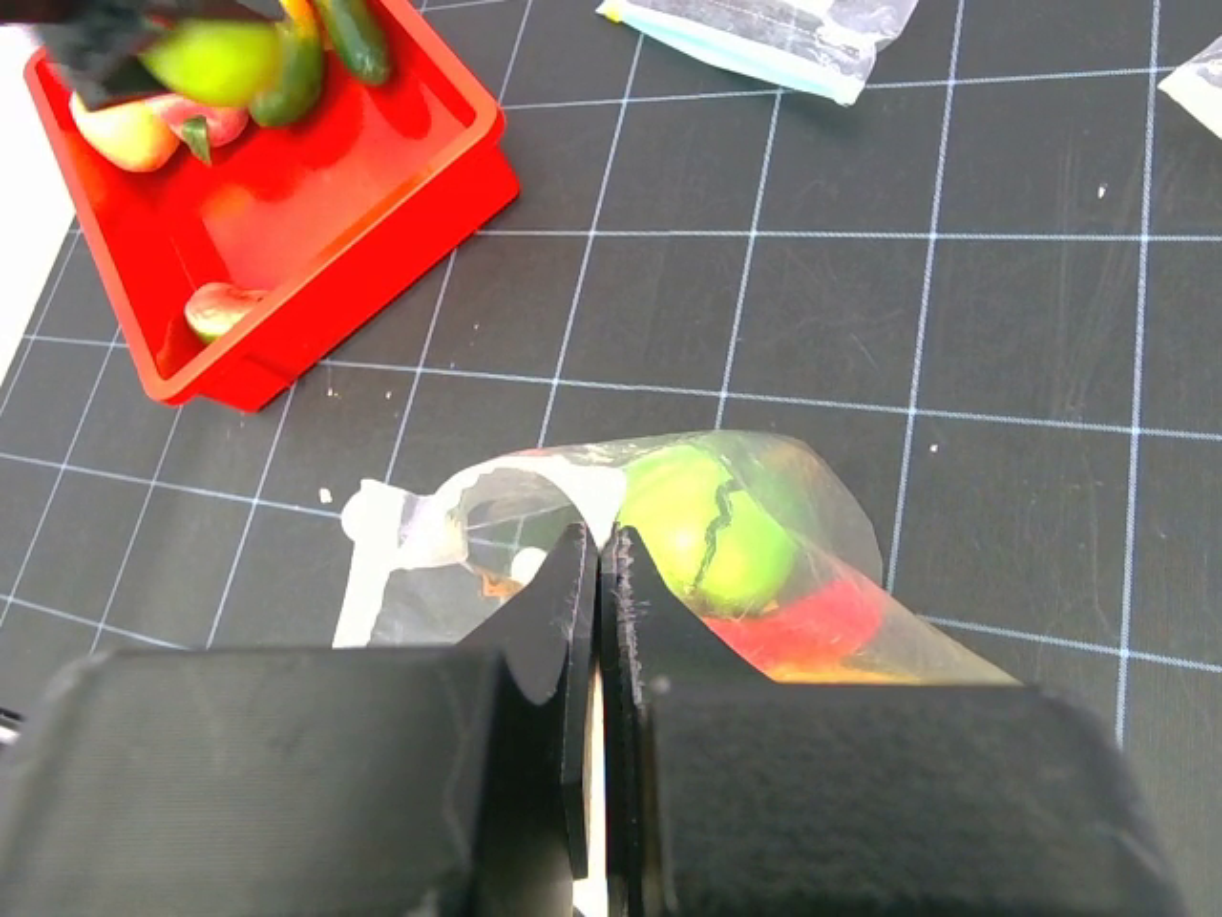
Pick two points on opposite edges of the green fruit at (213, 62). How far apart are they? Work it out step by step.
Actual size ≈ 7.5 cm
Edge pixels: (142, 59), (279, 66)
Size in pixels = √((279 - 142)² + (66 - 59)²) = 137 px
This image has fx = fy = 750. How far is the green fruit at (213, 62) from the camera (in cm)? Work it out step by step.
Distance = focal length · actual size / size in pixels = 750 · 7.5 / 137 = 41.1 cm
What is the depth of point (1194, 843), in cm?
31.2
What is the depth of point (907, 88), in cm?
46.0
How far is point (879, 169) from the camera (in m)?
0.450
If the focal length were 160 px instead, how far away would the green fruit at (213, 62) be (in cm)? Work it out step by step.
Distance = focal length · actual size / size in pixels = 160 · 7.5 / 137 = 8.8 cm
